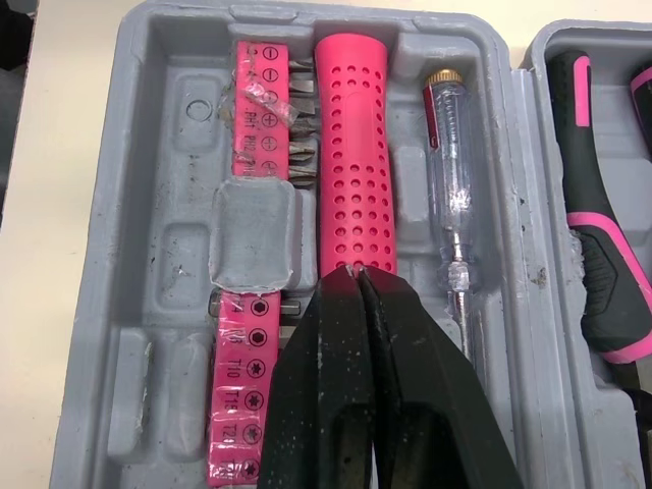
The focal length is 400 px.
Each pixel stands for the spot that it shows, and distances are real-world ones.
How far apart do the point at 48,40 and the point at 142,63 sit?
0.161 ft

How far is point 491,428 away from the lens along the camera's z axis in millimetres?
56

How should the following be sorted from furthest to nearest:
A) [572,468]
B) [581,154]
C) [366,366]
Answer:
[581,154]
[572,468]
[366,366]

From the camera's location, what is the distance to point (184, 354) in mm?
102

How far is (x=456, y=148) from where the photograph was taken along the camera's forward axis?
12.2cm

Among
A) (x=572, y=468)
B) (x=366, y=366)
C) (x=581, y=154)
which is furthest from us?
(x=581, y=154)

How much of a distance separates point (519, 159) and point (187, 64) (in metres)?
0.108

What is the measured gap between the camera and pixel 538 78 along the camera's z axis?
0.122 meters

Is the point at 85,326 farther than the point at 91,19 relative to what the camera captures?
No

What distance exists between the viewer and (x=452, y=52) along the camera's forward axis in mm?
124

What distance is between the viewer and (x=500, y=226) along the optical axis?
111mm

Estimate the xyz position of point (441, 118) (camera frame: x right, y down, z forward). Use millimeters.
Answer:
(36, -41, 124)

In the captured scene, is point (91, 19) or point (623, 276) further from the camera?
point (91, 19)

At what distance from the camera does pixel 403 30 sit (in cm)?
12.5

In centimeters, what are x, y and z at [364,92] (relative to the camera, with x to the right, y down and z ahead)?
(1.1, -4.6, 11.8)

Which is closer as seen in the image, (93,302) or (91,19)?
(93,302)

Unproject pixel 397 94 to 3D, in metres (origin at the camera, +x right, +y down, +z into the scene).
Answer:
(0.024, -0.051, 0.130)

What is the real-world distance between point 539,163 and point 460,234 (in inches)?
1.27

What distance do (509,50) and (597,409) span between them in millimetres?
122

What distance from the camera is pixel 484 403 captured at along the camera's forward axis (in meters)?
0.059

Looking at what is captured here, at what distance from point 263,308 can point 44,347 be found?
6.9 centimetres

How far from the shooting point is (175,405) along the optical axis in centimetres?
10.1

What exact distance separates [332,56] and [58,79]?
94 mm
